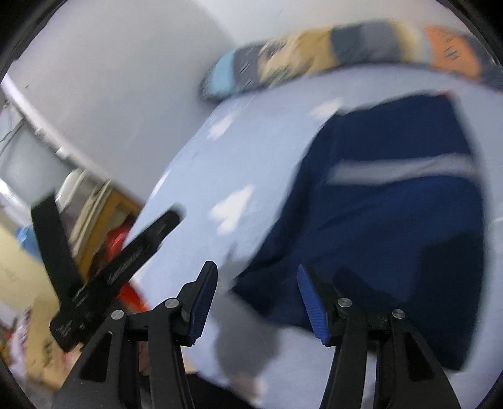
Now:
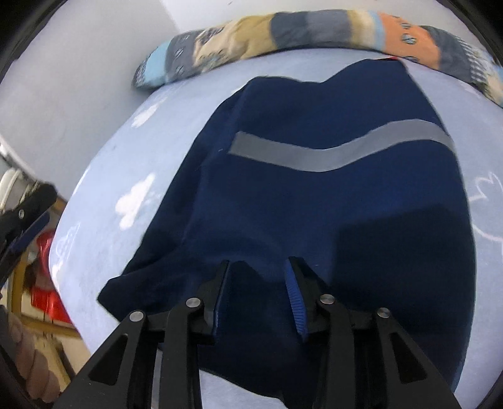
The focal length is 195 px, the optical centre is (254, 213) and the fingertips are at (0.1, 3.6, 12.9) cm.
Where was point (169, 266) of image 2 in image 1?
[291, 267]
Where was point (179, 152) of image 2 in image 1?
[272, 168]
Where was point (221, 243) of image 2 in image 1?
[330, 251]
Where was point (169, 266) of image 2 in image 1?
[291, 266]
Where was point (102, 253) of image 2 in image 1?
[200, 252]
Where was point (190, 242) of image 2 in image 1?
[307, 248]
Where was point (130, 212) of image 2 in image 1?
[230, 219]
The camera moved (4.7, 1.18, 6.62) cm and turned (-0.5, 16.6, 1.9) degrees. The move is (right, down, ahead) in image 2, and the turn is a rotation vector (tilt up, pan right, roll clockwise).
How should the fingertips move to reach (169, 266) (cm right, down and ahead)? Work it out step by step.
In image 1: (291, 267)
Lens distortion: too large to triangulate
Estimated depth ≈ 14.0 cm
Right of the camera ≈ -6.8 cm
Down from the camera ≈ 4.2 cm
From the fingertips = (right, down, depth) - fingertips = (-6.8, 4.2, 14.0) - (0.1, 3.6, 12.9) = (-6.9, 0.6, 1.1) cm
Between the fingers? no
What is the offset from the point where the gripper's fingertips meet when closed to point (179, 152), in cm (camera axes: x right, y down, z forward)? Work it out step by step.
In image 1: (272, 168)
Lens distortion: too large to triangulate
Estimated depth ≈ 28.5 cm
Right of the camera ≈ -12.1 cm
Down from the camera ≈ -9.9 cm
From the fingertips = (right, down, depth) - fingertips = (-12.1, -9.9, 28.5) - (0.1, 3.6, 12.9) = (-12.2, -13.5, 15.6) cm
Between the fingers? no
